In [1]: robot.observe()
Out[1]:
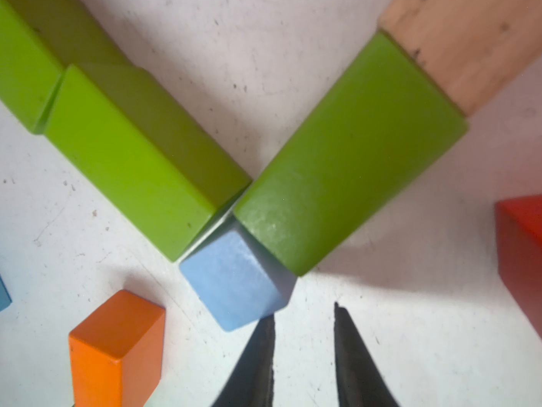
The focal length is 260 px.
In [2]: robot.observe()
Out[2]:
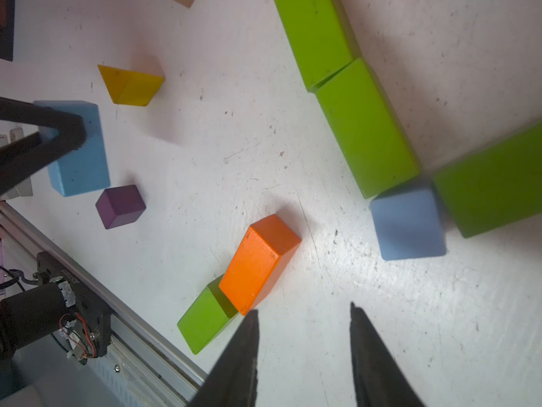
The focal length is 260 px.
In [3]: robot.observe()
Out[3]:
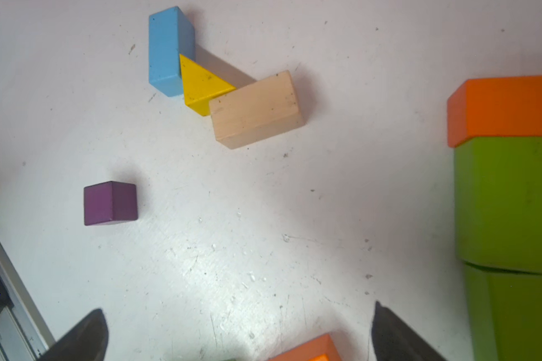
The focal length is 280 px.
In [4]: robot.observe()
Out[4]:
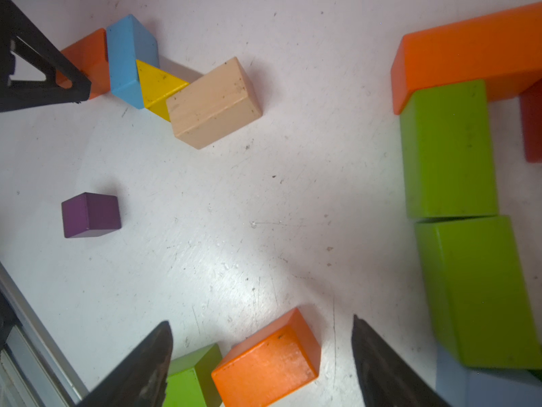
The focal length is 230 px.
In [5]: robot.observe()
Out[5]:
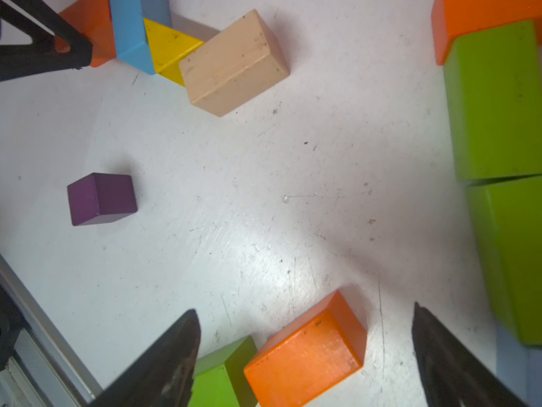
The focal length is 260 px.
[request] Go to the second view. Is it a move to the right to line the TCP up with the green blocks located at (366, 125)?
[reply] yes
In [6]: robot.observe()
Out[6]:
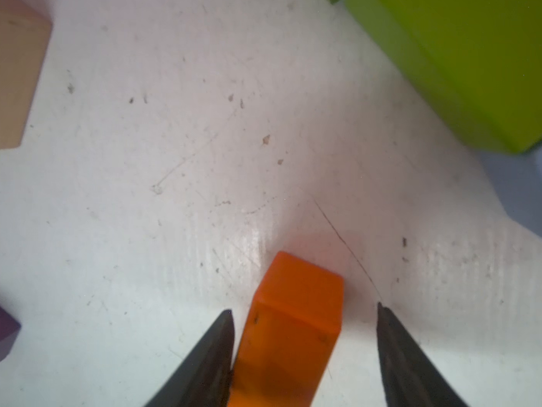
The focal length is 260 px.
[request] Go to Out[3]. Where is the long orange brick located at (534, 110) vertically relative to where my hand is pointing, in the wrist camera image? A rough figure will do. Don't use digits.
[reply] up: five centimetres
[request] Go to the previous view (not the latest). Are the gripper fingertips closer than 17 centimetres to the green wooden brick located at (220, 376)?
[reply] yes
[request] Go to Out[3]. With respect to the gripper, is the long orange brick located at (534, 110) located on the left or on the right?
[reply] right
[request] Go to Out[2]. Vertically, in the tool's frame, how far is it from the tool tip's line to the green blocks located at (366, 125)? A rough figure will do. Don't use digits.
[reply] up: five centimetres
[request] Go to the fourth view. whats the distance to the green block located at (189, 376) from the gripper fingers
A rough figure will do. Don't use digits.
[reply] nine centimetres
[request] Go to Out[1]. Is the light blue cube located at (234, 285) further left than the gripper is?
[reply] yes
